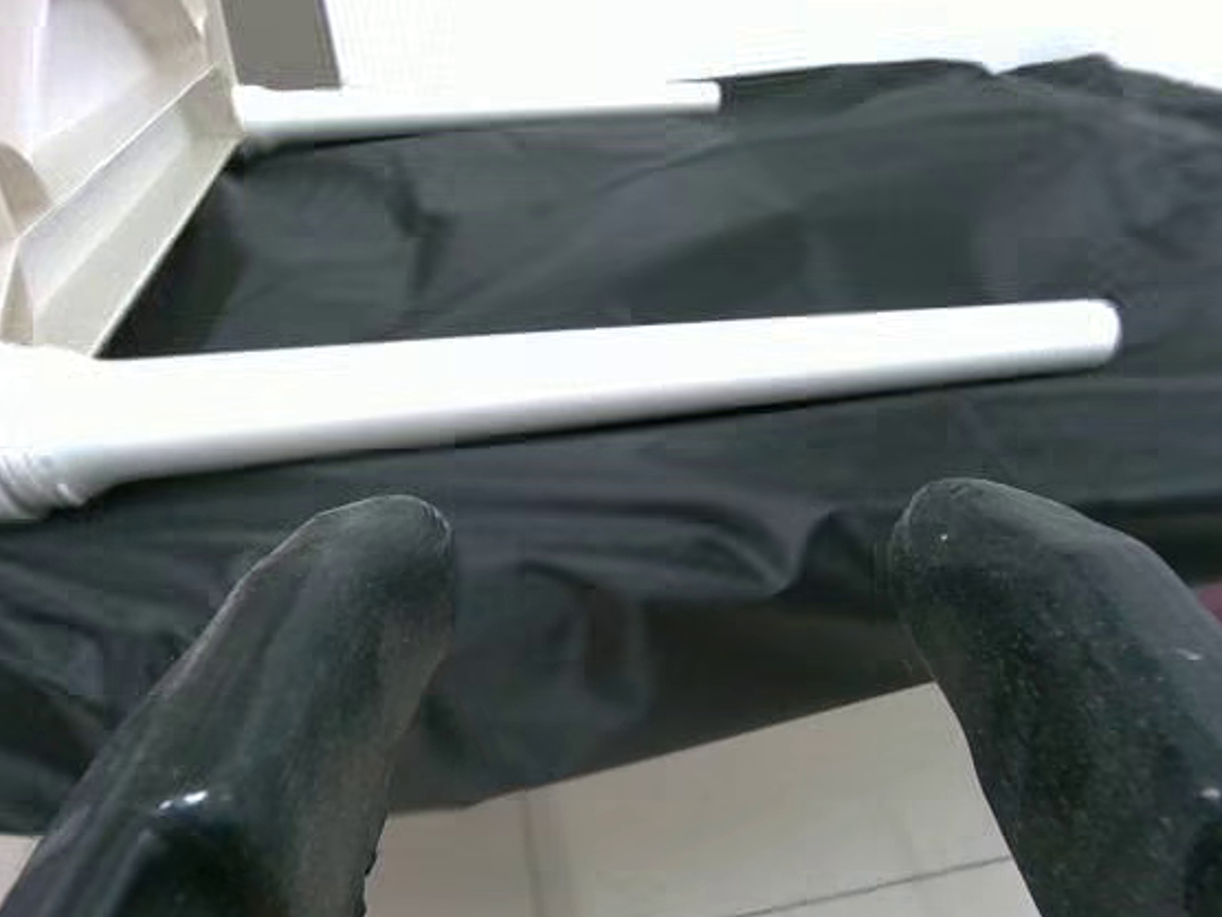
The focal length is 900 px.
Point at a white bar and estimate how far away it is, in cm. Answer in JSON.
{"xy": [310, 115], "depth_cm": 64.6}
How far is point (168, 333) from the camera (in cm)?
38.2
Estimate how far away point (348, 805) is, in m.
0.071
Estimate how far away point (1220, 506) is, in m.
0.272
